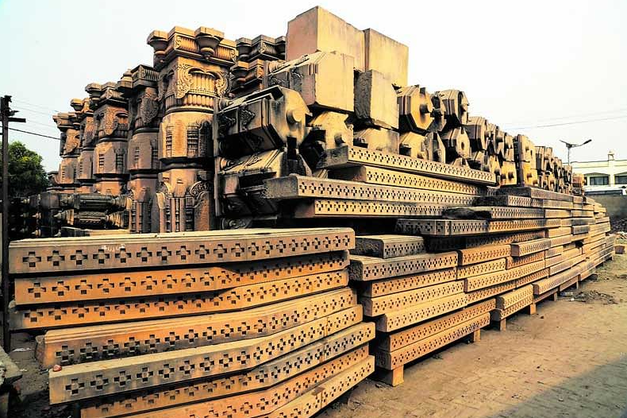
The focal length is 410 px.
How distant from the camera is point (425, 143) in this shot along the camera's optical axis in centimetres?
671

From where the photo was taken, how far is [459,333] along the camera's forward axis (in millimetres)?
5591

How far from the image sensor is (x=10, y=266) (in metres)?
2.37

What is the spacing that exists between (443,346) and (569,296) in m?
5.60

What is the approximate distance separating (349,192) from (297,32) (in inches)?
108

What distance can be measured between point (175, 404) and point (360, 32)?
5.49 m

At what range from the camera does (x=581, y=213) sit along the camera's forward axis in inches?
433

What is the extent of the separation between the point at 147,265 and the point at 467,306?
15.4 feet

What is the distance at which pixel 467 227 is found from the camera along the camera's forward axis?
16.9ft

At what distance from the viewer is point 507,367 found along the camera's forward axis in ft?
16.7

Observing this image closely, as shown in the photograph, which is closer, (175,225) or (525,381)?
(525,381)

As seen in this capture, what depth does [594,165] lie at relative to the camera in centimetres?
4991

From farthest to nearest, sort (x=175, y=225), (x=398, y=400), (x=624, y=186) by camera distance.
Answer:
(x=624, y=186)
(x=175, y=225)
(x=398, y=400)

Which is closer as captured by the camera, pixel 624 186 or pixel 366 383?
pixel 366 383

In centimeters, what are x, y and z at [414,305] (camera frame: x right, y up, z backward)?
(118, -112, -471)

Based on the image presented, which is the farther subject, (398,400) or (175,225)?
(175,225)

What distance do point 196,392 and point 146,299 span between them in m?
0.74

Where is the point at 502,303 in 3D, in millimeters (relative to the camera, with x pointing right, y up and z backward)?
(3058, -1519, -6543)

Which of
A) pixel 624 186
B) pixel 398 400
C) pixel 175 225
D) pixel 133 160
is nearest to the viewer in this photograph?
pixel 398 400

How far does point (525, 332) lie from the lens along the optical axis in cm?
664

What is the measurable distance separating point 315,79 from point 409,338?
331 centimetres

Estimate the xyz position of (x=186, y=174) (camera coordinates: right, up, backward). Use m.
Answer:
(-2.04, 0.56, -6.53)

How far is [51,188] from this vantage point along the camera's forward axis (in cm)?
1371
